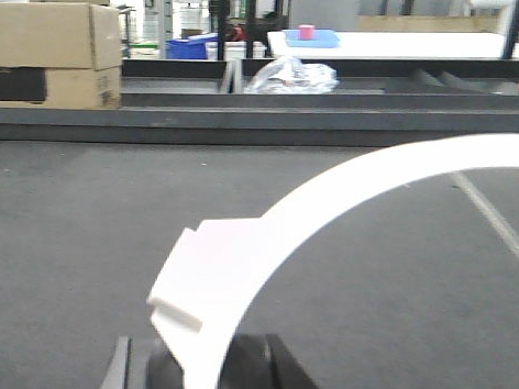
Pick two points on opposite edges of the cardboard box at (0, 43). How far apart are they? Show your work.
True span ≈ 22.6 cm
Edges: (0, 106), (1, 4)
Span in the image = √((1 - 0)² + (106 - 4)²) = 102 px
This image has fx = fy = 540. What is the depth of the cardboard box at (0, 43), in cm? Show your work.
Depth = focal length · true span / span in the image = 540 · 22.6 / 102 = 119.6 cm
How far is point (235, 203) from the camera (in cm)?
94.7
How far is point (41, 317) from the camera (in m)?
0.66
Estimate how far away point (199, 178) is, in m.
1.05
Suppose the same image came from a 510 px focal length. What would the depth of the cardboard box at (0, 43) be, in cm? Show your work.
Depth = focal length · true span / span in the image = 510 · 22.6 / 102 = 113.0 cm
